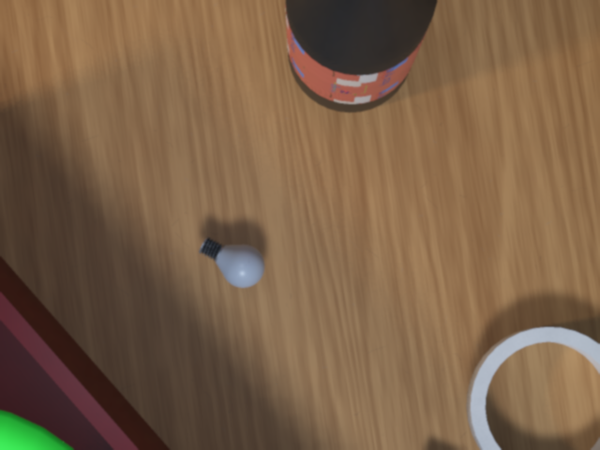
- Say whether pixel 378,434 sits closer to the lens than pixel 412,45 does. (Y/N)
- N
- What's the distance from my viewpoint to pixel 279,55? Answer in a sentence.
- It's about 1021mm away.
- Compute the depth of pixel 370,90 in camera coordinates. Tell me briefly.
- 930mm, roughly.
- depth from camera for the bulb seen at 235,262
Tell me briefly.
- 988mm, roughly.
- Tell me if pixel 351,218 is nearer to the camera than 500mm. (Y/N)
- N
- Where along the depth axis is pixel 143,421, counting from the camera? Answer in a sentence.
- The camera is 1000mm from pixel 143,421.
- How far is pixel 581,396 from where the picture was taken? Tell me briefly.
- Estimated at 1008mm.
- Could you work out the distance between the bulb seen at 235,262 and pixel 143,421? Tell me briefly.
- About 110mm apart.
